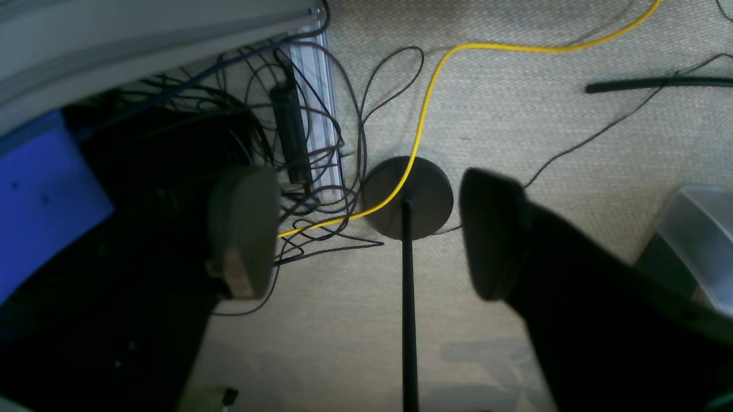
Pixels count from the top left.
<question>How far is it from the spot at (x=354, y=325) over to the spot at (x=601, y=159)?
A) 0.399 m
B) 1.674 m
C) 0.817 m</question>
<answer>C</answer>
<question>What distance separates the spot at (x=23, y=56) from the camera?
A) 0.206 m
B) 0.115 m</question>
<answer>B</answer>
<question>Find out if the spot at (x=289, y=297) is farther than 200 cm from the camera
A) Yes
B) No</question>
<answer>B</answer>
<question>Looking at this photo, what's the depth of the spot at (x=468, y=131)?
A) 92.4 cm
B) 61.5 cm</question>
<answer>B</answer>
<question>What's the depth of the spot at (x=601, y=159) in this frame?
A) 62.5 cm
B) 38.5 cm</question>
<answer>A</answer>
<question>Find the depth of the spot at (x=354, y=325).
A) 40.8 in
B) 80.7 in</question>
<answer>A</answer>
